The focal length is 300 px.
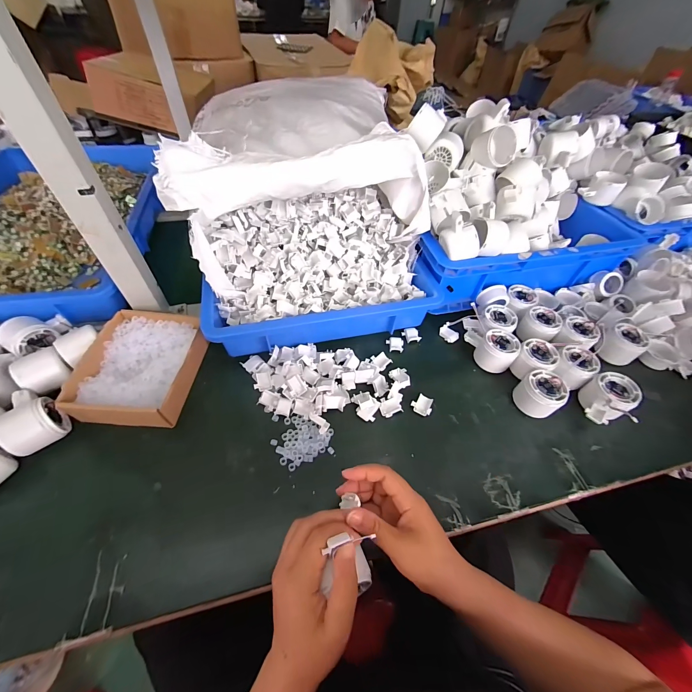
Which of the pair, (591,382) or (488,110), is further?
(488,110)

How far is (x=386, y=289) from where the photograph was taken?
523 mm

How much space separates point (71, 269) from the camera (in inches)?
23.04

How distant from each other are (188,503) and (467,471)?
0.36 metres

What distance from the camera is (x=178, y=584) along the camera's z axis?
31.4 cm

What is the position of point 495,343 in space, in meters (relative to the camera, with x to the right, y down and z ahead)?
(0.239, -0.004, 0.483)

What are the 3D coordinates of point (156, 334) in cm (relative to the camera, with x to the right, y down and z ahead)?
(-29.9, -1.7, 47.4)

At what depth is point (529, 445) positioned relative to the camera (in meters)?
0.43

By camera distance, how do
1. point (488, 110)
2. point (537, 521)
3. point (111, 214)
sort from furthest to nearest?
point (537, 521) > point (488, 110) > point (111, 214)

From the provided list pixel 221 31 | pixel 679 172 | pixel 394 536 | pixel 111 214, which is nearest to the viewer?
pixel 394 536

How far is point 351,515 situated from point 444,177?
1.644 feet

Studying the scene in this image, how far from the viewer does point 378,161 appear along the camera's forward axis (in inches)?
15.23

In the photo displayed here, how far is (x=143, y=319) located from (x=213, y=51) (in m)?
1.29

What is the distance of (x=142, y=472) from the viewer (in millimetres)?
378

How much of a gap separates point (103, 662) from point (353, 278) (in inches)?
46.51

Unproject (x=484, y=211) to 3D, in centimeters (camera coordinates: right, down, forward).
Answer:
(22.7, -22.1, 49.5)

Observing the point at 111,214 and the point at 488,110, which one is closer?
the point at 111,214

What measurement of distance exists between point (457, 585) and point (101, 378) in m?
0.49

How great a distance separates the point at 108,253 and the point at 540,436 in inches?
25.93

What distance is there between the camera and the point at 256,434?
1.361 feet

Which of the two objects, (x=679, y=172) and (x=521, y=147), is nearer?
(x=521, y=147)

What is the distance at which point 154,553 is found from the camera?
12.80 inches

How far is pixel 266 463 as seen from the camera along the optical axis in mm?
391
